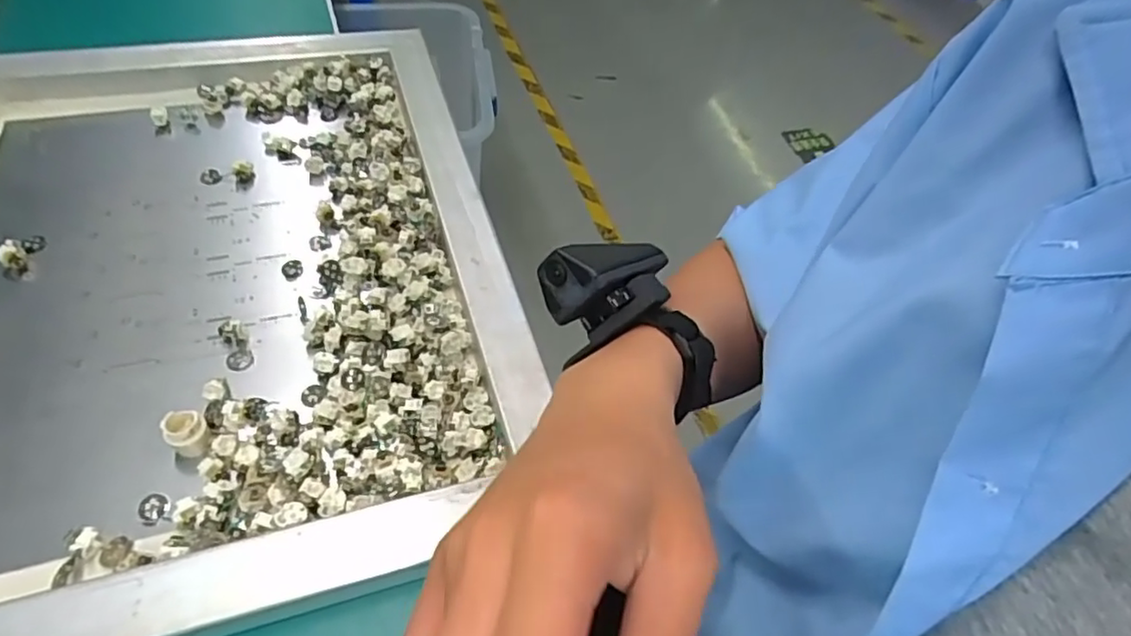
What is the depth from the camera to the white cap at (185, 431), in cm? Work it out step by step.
Opposite edges: (161, 433), (211, 433)
Actual span across the line of sight ≈ 2.8 cm
Apparent span = 211 − 161 = 50 px
Focal length ≈ 640 px
Depth = focal length × actual span / apparent span = 640 × 2.8 / 50 = 35.8 cm
